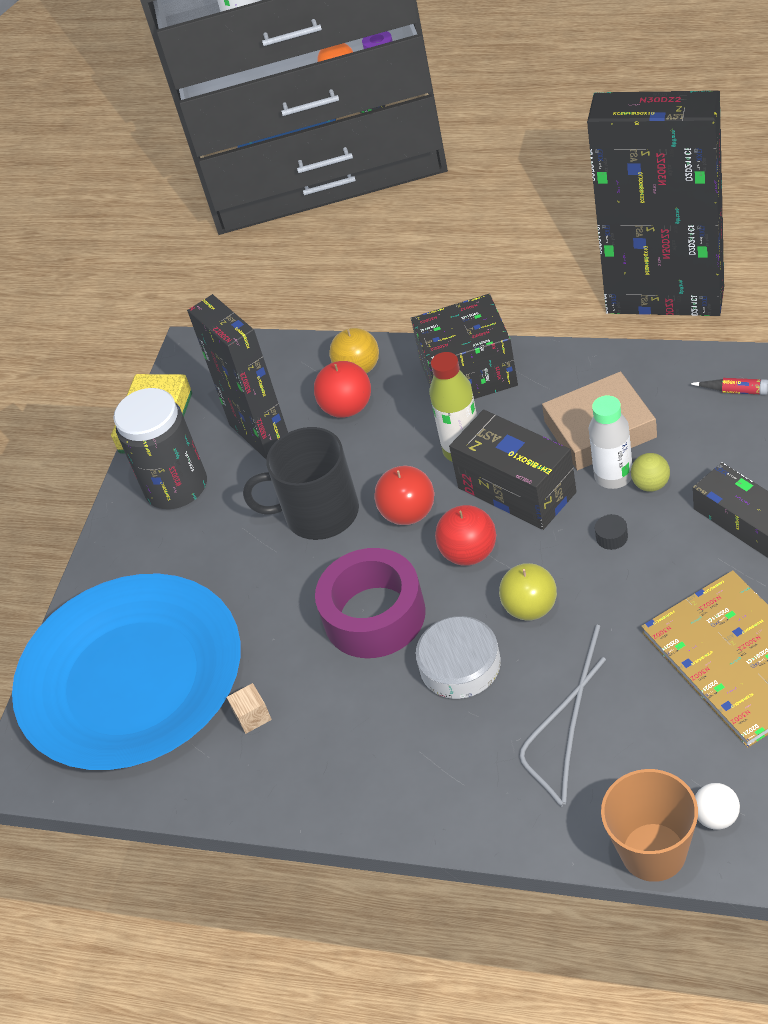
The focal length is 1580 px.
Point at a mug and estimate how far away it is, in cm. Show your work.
Position in the image: (313, 500)
Opposite edges: (268, 454), (356, 516)
Size in pixels = sqrt((356 - 268)^2 + (516 - 454)^2) = 108 px
Real size: about 12.4 cm
Depth = focal length * real size / size in pixels = 1580 * 12.4 / 108 = 181.4 cm
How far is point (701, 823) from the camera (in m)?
1.47
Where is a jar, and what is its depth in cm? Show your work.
Position in the image: (160, 448)
Opposite edges: (135, 392), (185, 504)
Size in pixels = sqrt((185 - 135)^2 + (504 - 392)^2) = 123 px
Real size: about 14.6 cm
Depth = focal length * real size / size in pixels = 1580 * 14.6 / 123 = 187.5 cm
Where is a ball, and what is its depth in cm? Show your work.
Position in the image: (650, 472)
Opposite edges: (631, 472), (669, 472)
Size in pixels = 669 - 631 = 38 px
Real size: about 4.1 cm
Depth = focal length * real size / size in pixels = 1580 * 4.1 / 38 = 170.5 cm
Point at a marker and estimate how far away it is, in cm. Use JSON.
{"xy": [736, 385], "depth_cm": 181.7}
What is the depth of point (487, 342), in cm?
184.3
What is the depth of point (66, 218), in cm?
379.9
